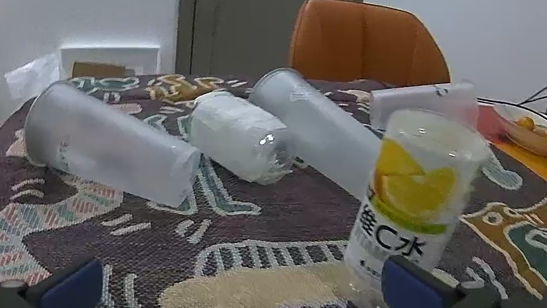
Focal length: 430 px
Which object, the patterned cloth located at (234, 280) or the cup located at (72, 133), has more distance to the camera? It would be the cup.
Tell me if the cup located at (72, 133) would slide into a 5 in opening without touching the sides. Answer yes or no. Yes
